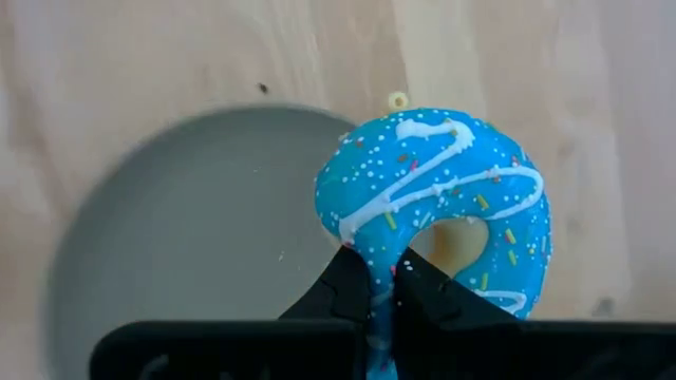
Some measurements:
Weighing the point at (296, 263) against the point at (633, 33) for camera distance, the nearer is the point at (296, 263).
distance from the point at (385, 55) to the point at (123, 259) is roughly 0.172 meters
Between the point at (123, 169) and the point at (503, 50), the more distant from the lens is the point at (503, 50).
